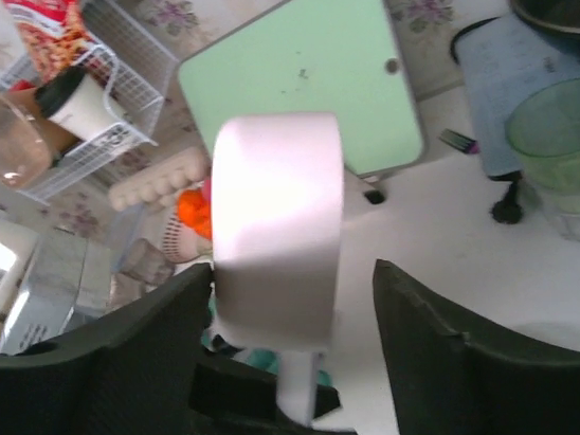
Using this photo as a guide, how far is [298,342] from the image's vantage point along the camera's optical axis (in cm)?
14.8

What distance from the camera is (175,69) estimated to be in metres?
0.683

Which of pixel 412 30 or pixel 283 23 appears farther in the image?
pixel 412 30

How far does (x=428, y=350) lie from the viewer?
0.091m

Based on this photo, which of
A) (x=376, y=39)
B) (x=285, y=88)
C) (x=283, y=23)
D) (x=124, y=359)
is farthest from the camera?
(x=285, y=88)

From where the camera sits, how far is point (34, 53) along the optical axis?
0.624 meters

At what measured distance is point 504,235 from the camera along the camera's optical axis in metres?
0.434

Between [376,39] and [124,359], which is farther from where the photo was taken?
[376,39]

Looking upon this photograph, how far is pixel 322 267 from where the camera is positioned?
0.446 ft

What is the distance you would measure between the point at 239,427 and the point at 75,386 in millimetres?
135

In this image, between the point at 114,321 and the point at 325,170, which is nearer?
the point at 114,321

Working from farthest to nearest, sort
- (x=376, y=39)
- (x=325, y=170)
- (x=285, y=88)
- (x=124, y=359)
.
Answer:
1. (x=285, y=88)
2. (x=376, y=39)
3. (x=325, y=170)
4. (x=124, y=359)

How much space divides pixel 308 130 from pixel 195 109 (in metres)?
0.557

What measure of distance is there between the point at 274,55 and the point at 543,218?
37.2 cm

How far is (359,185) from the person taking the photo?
0.559 metres

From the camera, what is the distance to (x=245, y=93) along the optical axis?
0.593 m

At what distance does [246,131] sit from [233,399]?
141 mm

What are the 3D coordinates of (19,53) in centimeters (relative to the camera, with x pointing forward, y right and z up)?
(76.1, -49.5, 30.1)

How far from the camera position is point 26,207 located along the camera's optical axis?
0.841 metres

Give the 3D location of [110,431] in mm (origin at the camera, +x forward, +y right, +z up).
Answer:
(73, -32, -38)

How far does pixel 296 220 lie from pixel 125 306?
56 mm

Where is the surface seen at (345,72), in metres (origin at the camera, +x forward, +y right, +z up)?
(0.504, 0.067, 0.175)

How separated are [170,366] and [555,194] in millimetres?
342
